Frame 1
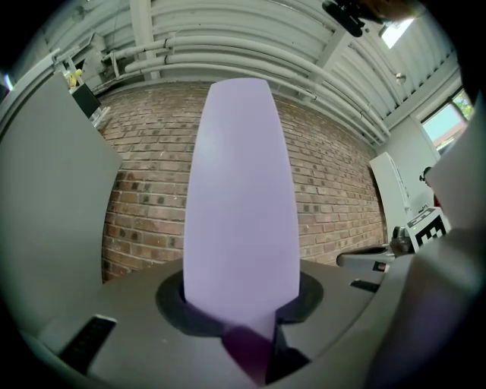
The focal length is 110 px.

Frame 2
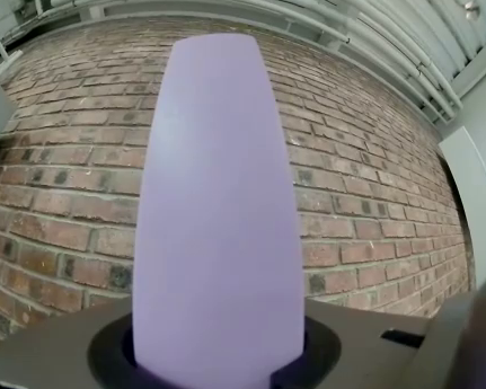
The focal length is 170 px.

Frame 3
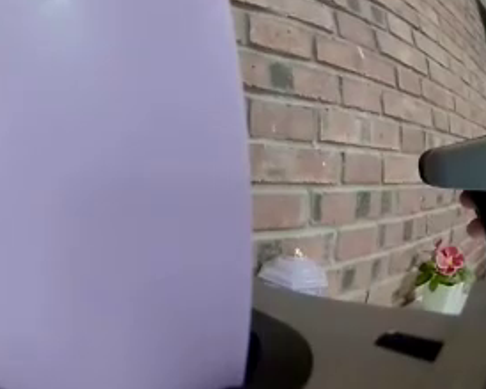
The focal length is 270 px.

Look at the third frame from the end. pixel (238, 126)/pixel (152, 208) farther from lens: pixel (152, 208)
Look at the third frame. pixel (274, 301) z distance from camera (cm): 8.7
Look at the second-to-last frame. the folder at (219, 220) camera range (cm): 6.5
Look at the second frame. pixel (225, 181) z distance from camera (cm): 7.0
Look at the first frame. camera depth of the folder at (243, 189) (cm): 6.5
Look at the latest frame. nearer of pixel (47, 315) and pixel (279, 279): pixel (47, 315)
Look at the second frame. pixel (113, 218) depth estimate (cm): 25.1
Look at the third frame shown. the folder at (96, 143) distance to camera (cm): 4.7
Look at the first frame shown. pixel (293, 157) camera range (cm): 70.6
